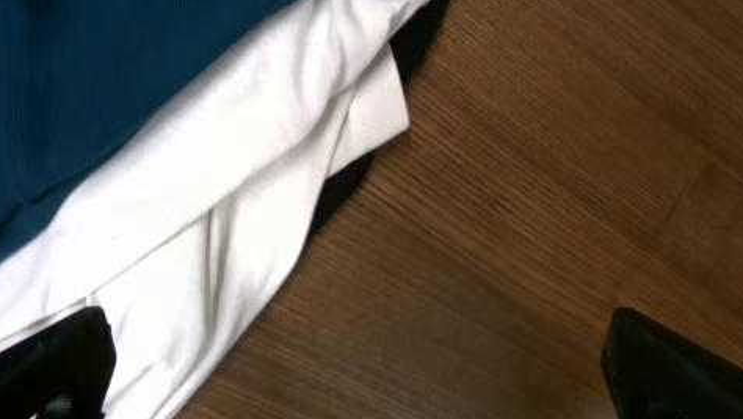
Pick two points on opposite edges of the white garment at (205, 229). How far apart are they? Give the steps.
Real size ~ 7.2 cm
Edges: (130, 143), (267, 299)
Size in the image = sqrt((267 - 130)**2 + (299 - 143)**2) = 208 px
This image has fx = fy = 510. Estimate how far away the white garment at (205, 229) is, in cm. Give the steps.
Distance = focal length * real size / size in the image = 510 * 7.2 / 208 = 17.7 cm
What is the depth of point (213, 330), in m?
0.178
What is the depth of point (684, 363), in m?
0.073
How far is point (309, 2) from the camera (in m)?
0.162
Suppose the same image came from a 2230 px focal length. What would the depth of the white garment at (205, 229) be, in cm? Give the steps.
Distance = focal length * real size / size in the image = 2230 * 7.2 / 208 = 77.2 cm
